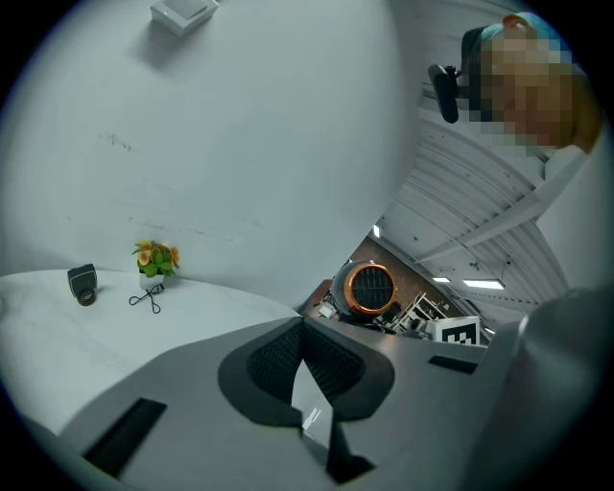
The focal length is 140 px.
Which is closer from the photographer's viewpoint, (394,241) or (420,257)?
(420,257)

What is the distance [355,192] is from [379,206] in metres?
0.70

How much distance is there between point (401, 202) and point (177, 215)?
3.26m

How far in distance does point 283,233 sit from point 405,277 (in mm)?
5584

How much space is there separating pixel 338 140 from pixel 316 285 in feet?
4.27

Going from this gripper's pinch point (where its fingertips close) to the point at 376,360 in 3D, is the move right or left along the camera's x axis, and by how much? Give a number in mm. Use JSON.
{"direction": "right", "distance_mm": 25}

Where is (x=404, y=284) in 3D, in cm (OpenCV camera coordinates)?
(356.3, 141.2, 460.0)

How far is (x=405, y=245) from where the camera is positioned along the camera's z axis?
432.6 centimetres

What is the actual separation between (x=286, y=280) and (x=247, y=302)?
42.3cm

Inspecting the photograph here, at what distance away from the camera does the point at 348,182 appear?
73.2 centimetres

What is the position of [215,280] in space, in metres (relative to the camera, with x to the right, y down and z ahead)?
(-0.356, 0.137, 0.507)

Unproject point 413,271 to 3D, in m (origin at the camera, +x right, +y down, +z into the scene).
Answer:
(3.902, 0.963, 4.571)

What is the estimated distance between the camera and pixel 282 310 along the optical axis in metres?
0.63

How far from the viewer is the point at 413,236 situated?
3.41 meters

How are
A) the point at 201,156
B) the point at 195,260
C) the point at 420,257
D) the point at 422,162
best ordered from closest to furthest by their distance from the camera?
1. the point at 201,156
2. the point at 195,260
3. the point at 422,162
4. the point at 420,257

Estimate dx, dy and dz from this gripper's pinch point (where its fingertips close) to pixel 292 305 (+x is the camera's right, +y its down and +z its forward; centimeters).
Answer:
(-14.7, 53.6, 125.1)

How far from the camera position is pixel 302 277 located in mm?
1095

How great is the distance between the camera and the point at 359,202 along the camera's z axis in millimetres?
977

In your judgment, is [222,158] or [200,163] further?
[222,158]

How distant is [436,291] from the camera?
417.7cm

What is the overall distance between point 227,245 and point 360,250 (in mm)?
5348

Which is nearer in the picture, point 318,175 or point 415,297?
point 318,175

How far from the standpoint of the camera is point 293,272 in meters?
0.94

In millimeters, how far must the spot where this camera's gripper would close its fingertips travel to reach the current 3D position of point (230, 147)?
391

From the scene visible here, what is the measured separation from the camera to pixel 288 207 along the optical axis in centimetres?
55.4

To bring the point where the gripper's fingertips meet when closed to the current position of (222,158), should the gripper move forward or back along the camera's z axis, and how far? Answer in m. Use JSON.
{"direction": "forward", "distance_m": 0.182}

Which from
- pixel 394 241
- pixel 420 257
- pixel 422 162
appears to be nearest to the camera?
pixel 422 162
